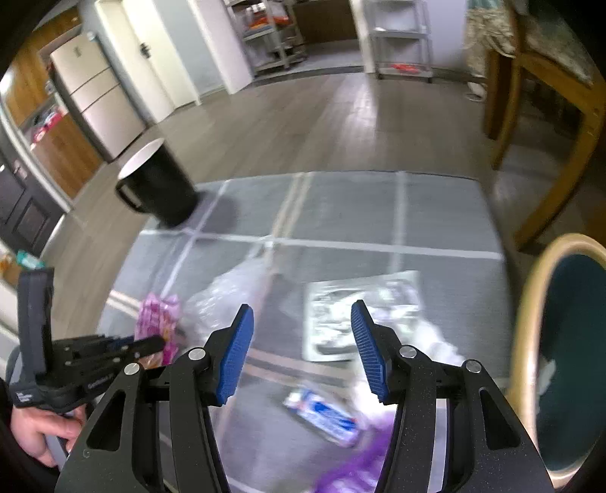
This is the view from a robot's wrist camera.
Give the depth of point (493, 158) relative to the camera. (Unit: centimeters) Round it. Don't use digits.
fifty centimetres

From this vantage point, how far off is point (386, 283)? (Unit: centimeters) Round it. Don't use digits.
nineteen centimetres

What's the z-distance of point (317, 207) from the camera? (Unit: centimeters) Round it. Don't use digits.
twenty-six centimetres

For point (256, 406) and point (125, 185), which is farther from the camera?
point (125, 185)

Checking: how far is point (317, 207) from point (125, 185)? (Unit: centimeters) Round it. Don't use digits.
twenty-six centimetres

